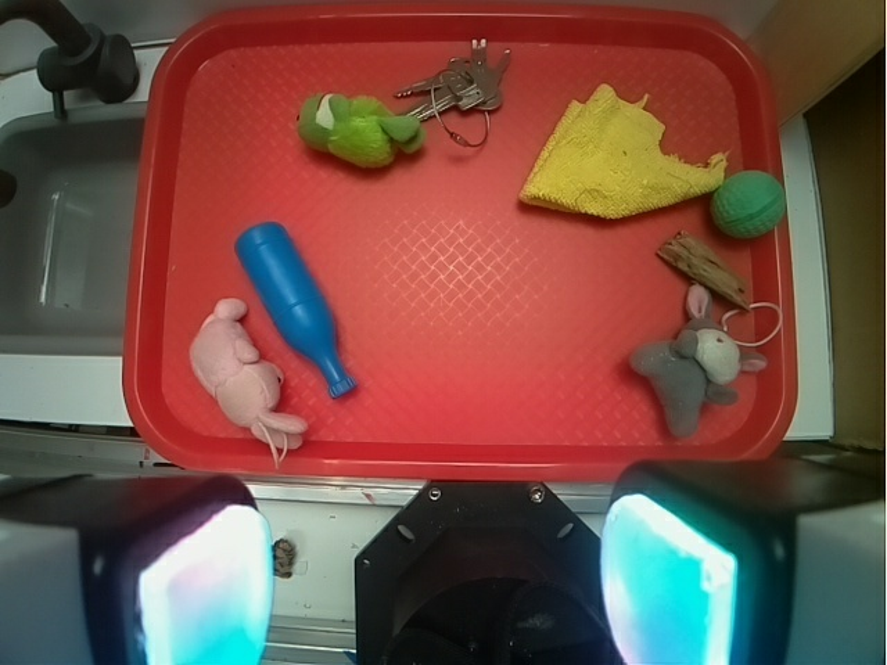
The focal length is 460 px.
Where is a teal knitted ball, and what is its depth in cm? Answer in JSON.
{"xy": [749, 204], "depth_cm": 25.5}
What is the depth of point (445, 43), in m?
0.307
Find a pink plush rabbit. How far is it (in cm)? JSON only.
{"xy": [237, 381], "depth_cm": 26.5}
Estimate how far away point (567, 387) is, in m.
0.284
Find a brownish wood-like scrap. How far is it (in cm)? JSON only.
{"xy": [703, 266], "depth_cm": 27.6}
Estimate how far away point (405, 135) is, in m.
0.267
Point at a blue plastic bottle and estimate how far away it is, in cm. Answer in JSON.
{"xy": [291, 306], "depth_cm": 26.6}
